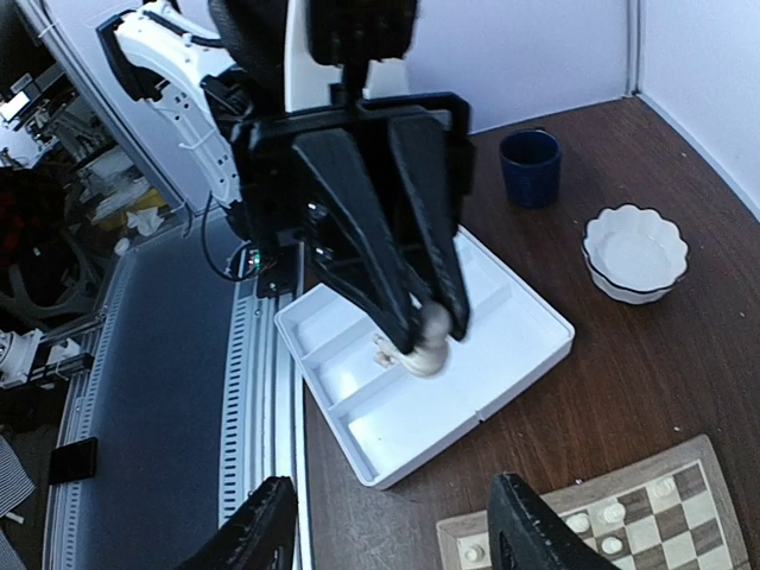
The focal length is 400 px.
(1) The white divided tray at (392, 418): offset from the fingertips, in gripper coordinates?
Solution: Go 0.2 inches right, 9.0 inches down and 10.9 inches forward.
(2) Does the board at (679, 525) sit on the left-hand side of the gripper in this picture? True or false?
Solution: false
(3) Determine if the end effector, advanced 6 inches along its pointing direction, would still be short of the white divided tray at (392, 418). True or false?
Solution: true
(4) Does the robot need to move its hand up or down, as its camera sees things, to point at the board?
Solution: Down, in the camera frame.
